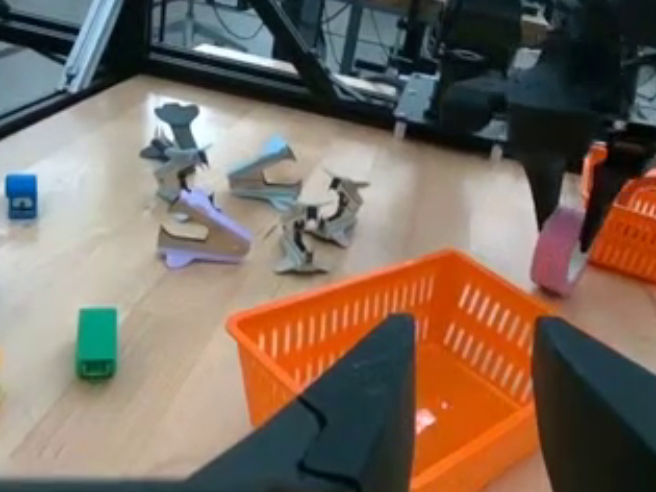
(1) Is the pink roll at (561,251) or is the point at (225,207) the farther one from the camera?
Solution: The point at (225,207).
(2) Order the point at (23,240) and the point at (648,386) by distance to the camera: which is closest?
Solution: The point at (648,386).
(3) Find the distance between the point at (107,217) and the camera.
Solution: 472 millimetres.
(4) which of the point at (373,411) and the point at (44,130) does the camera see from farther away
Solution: The point at (44,130).
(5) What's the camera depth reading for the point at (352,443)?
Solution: 65 millimetres.
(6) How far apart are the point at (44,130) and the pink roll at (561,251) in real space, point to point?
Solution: 428 millimetres.
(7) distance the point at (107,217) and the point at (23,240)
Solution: 56 millimetres.
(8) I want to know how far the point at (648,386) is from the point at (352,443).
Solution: 35 millimetres.
